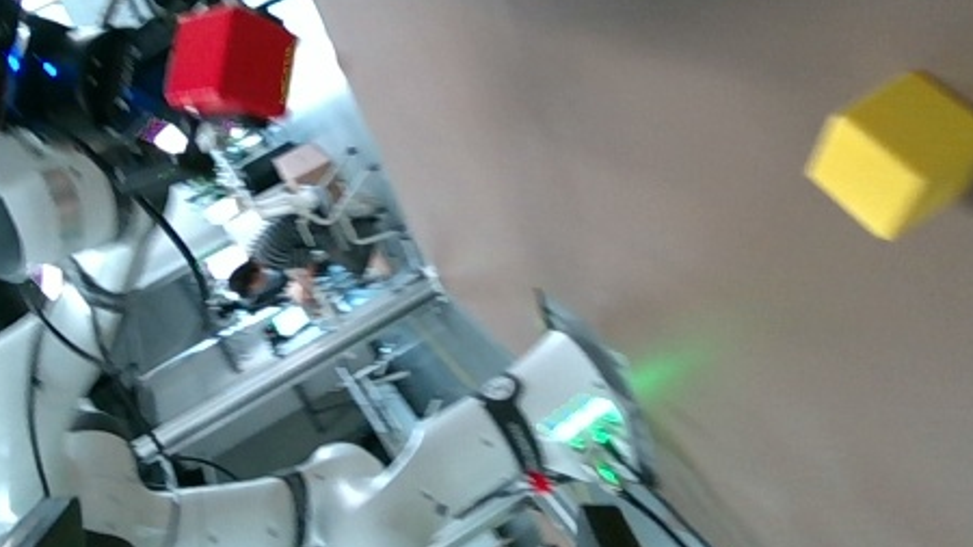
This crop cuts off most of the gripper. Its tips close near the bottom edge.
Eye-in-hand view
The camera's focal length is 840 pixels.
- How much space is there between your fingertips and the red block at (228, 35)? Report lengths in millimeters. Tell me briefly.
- Looks like 302 mm.
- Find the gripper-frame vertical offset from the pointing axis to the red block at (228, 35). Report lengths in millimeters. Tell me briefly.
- Move the gripper 120 mm up.
